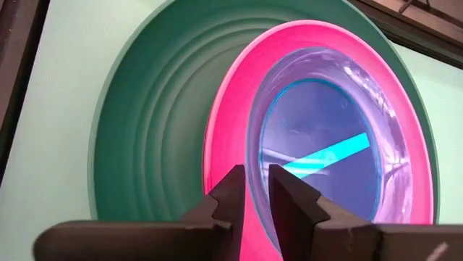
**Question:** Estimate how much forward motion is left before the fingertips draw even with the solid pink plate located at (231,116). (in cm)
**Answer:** 3

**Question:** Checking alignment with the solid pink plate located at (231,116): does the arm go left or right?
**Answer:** left

